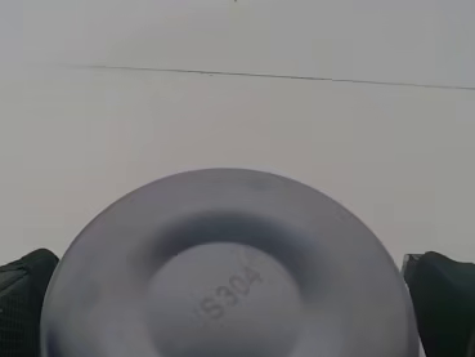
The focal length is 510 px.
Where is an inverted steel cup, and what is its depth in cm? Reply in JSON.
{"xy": [228, 340], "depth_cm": 6.6}
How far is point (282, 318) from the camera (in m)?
0.067
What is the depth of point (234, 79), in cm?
20.6
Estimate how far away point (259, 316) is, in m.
0.067
